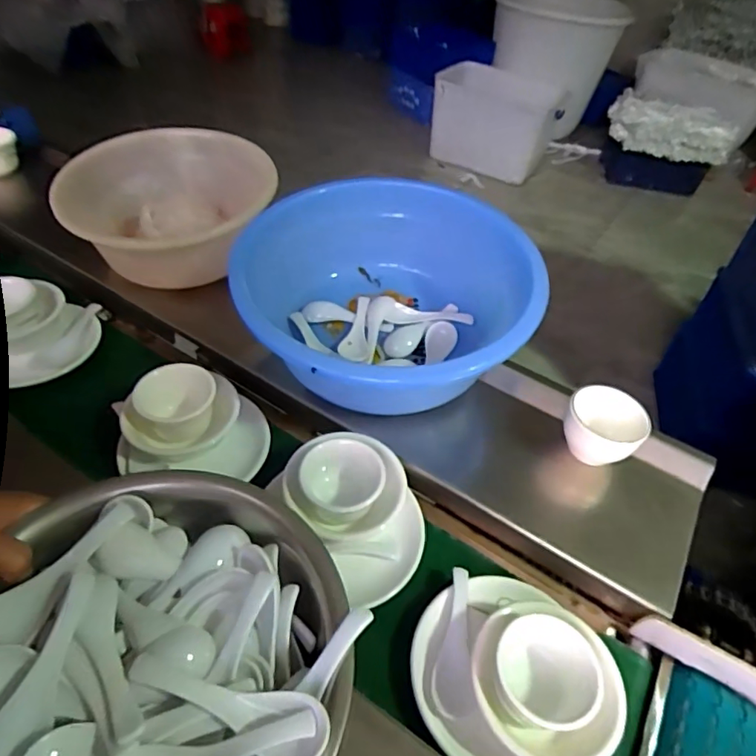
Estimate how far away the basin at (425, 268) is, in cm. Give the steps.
Edges: (229, 292), (549, 292)
Physical span ≈ 36.2 cm
Apparent span = 549 − 229 = 320 px
Focal length ≈ 540 px
Depth = focal length × physical span ÷ apparent span = 540 × 36.2 ÷ 320 = 61.1 cm
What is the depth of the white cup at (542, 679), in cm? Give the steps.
Edges: (550, 615), (550, 730)
Physical span ≈ 8.9 cm
Apparent span = 730 − 615 = 115 px
Depth = focal length × physical span ÷ apparent span = 540 × 8.9 ÷ 115 = 41.8 cm
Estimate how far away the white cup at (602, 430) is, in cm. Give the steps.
Edges: (562, 426), (651, 426)
Physical span ≈ 9.2 cm
Apparent span = 651 − 562 = 89 px
Depth = focal length × physical span ÷ apparent span = 540 × 9.2 ÷ 89 = 55.8 cm
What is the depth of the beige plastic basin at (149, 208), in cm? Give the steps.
Edges: (47, 195), (274, 195)
Physical span ≈ 30.5 cm
Apparent span = 274 − 47 = 227 px
Depth = focal length × physical span ÷ apparent span = 540 × 30.5 ÷ 227 = 72.6 cm
